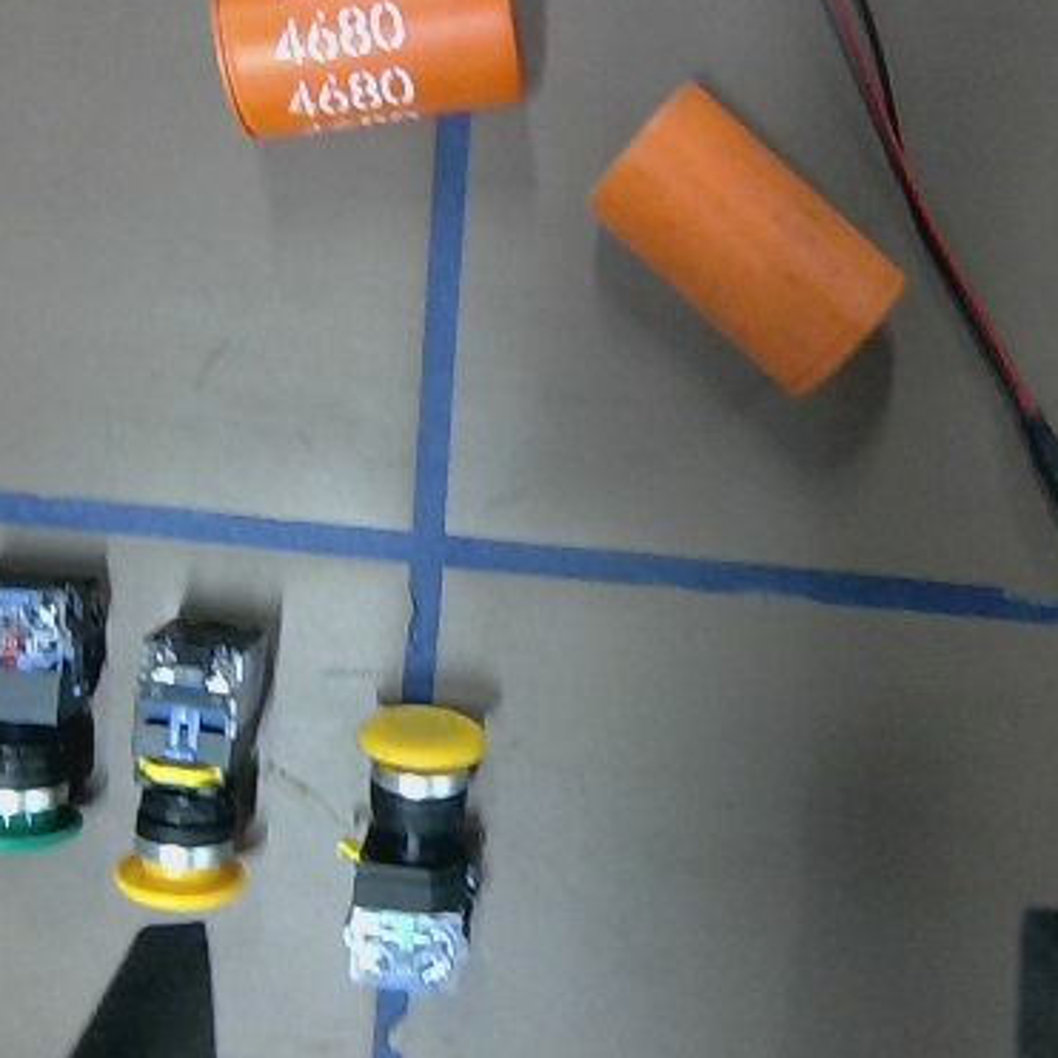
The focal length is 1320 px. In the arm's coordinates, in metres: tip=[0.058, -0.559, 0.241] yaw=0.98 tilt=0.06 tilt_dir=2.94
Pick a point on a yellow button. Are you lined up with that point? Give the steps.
Yellow button: at (426, 740)
Going straight down, the gripper lands at: (568, 616)
Error right in the picture ≈ -0.042 m
Error up in the picture ≈ -0.031 m
Picture right, in the arm's axes = (cos(yaw), sin(yaw)) = (cos(0.98), sin(0.98)) = (0.557, 0.830)
Picture up, in the arm's axes = (-sin(yaw), cos(yaw)) = (-0.830, 0.557)
Move = error right × picture right + error up × picture up = -0.042 × (0.557, 0.830) + (-0.031) × (-0.830, 0.557) = (0.002, -0.052) m
New position = tip + move = (0.058, -0.559) + (0.002, -0.052) = (0.060, -0.611) m
Length of the move = √(0.002² + (-0.052)²) = 0.052 m
Lined up (within 0.02 m)? 0.052 ≥ 0.02, so no
